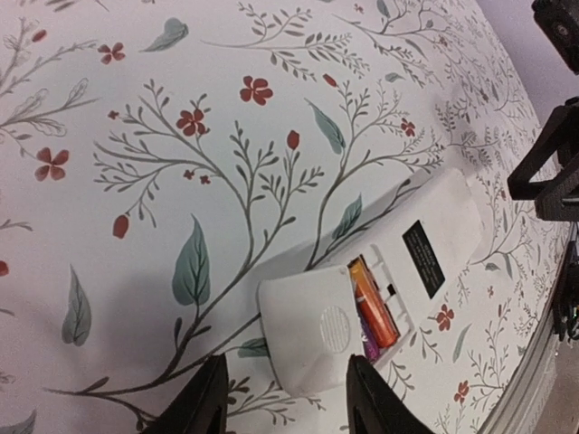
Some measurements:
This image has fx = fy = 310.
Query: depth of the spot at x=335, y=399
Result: 121 mm
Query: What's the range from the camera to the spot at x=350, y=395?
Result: 86 mm
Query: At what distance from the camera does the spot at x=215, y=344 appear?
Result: 104 mm
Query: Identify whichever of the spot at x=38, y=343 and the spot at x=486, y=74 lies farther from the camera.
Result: the spot at x=486, y=74
